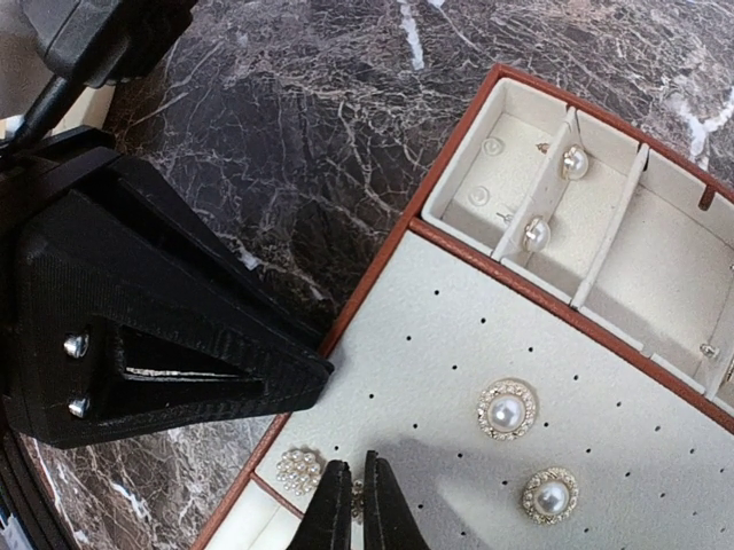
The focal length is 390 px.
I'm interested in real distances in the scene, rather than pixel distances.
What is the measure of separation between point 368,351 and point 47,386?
0.082 meters

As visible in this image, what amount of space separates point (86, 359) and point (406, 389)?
0.260 ft

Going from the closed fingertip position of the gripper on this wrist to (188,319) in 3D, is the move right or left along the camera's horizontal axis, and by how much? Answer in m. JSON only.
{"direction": "left", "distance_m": 0.035}

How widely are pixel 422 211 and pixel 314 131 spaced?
6.7 centimetres

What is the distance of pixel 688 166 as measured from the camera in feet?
0.270

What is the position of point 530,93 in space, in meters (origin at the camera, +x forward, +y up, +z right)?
(0.102, 0.055, 0.053)

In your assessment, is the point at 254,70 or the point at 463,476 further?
the point at 254,70

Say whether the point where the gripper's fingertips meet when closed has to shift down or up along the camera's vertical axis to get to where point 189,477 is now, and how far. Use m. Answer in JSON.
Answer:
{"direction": "down", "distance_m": 0.034}

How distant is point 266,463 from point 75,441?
57 mm

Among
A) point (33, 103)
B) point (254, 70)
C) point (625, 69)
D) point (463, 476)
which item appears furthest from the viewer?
point (254, 70)

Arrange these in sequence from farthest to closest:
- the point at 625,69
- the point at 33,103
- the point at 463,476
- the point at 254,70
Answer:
1. the point at 254,70
2. the point at 625,69
3. the point at 463,476
4. the point at 33,103

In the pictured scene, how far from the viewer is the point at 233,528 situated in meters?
0.110

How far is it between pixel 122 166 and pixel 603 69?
0.167 m

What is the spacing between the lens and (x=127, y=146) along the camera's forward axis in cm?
18.8

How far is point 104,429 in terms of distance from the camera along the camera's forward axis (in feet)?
0.271

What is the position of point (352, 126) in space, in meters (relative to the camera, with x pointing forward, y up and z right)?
(0.144, 0.057, -0.001)

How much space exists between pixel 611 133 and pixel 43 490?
349 millimetres

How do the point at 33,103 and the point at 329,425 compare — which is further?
the point at 329,425

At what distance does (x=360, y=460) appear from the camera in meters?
0.100

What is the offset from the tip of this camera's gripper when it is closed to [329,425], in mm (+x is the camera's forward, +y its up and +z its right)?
(11, 10, -8)

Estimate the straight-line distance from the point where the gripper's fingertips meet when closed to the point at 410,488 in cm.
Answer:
1.5

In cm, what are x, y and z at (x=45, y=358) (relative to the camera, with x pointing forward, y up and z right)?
(6.4, -1.7, -6.6)

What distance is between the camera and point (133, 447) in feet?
0.504

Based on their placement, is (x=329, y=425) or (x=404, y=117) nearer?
(x=329, y=425)

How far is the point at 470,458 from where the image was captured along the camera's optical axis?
9.1cm

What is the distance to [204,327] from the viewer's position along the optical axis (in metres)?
0.078

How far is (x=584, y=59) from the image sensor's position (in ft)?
0.389
